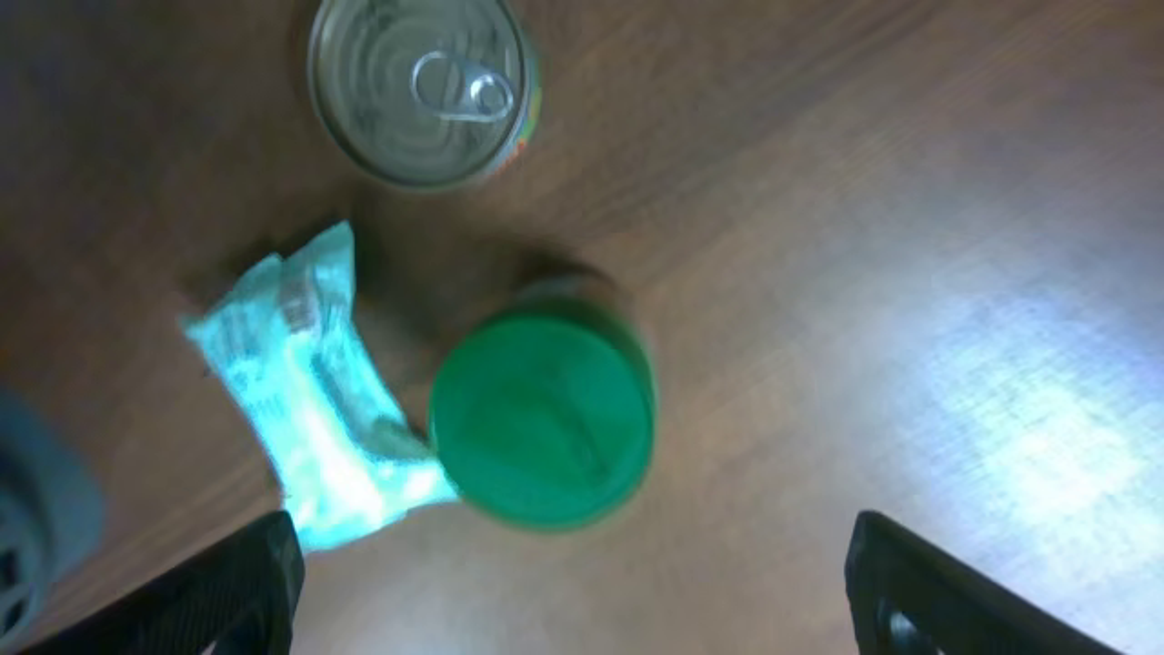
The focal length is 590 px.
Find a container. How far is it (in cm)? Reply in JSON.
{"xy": [542, 390], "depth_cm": 16.3}
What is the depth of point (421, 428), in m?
0.26
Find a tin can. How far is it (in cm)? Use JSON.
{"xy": [422, 64], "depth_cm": 19.6}
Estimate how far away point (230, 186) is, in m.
0.25
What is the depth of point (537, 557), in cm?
27.2
